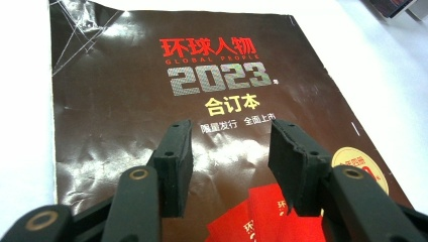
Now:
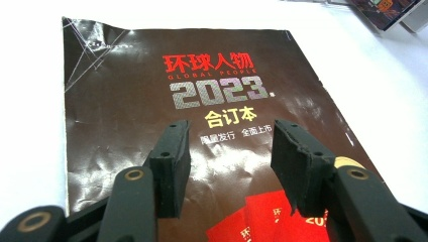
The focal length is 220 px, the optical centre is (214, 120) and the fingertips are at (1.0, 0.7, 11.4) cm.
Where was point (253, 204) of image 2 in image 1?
[257, 196]
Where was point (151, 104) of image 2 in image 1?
[148, 90]
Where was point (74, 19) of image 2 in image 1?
out of view
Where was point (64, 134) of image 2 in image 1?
[52, 121]
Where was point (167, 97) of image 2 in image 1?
[164, 83]
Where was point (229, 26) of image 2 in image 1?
[229, 10]
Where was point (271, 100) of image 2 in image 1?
[274, 87]
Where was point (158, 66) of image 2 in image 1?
[155, 49]
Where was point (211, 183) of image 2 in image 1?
[212, 174]
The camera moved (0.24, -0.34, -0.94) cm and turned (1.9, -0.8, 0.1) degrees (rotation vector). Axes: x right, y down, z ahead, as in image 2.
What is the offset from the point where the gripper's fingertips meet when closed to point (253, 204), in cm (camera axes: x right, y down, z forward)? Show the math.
Same point in image 1: (257, 196)
Lens distortion: small
Without the rotation = (257, 196) rotated by (-1.9, 0.8, -0.1) degrees = (261, 204)
Parallax in x = 261 - 253 = 8 px, too small to triangulate
Estimated depth ≈ 13.3 cm
Right of the camera = (x - centre x) · depth / focal length = (253 - 214) · 13.3 / 220 = 2.4 cm
Down from the camera = (y - centre y) · depth / focal length = (204 - 120) · 13.3 / 220 = 5.1 cm
From the fingertips = (right, down, depth) - fingertips = (2.4, 5.1, 13.3) - (1.0, 0.7, 11.4) = (1.4, 4.4, 1.9) cm
Between the fingers? no
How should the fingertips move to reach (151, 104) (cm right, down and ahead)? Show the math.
Same point in image 1: (148, 90)
Lens distortion: small
Without the rotation = (148, 90) rotated by (-1.9, 0.8, -0.1) degrees = (152, 98)
Parallax in y = 98 - 104 = -6 px, too small to triangulate
Estimated depth ≈ 14.7 cm
Right of the camera = (x - centre x) · depth / focal length = (151 - 214) · 14.7 / 220 = -4.2 cm
Down from the camera = (y - centre y) · depth / focal length = (104 - 120) · 14.7 / 220 = -1.1 cm
From the fingertips = (right, down, depth) - fingertips = (-4.2, -1.1, 14.7) - (1.0, 0.7, 11.4) = (-5.2, -1.8, 3.3) cm
Between the fingers? no
